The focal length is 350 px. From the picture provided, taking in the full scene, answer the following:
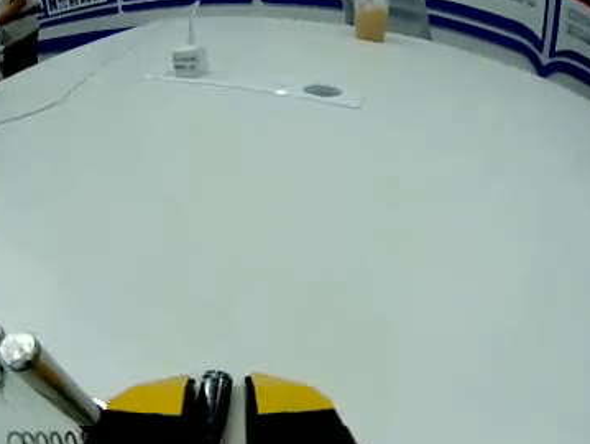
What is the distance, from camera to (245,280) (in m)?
0.162

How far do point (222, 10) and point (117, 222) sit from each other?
7.676 feet

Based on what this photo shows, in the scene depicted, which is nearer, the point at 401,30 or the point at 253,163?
the point at 253,163

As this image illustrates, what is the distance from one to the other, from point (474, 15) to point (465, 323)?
202.0cm

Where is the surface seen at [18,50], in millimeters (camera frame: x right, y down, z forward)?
(-1637, -1088, 1424)

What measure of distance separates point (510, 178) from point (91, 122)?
0.402 metres

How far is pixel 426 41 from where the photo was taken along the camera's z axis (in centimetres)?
74.0

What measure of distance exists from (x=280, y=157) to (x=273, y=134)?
3.8 cm

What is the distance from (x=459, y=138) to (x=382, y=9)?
0.460 m

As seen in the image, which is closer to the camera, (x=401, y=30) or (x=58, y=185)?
(x=58, y=185)

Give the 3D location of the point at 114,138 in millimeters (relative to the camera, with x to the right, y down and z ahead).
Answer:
(-157, -74, 268)

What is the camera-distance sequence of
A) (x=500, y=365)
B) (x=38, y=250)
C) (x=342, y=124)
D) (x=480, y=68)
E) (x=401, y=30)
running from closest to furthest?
1. (x=500, y=365)
2. (x=38, y=250)
3. (x=342, y=124)
4. (x=480, y=68)
5. (x=401, y=30)

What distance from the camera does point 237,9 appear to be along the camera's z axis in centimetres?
196.7

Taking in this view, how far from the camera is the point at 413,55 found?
1.924 ft

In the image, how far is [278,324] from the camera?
145mm

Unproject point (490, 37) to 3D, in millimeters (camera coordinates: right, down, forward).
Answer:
(1170, -998, 1527)

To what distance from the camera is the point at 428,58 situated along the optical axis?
0.583 meters

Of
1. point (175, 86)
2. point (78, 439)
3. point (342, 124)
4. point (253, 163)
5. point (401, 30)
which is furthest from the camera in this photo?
point (401, 30)

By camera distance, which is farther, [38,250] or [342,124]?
[342,124]

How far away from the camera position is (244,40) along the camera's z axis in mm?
590

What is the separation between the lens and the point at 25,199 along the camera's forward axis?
0.197 meters

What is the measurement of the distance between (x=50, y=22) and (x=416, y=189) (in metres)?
3.941

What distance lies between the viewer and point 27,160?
240 mm
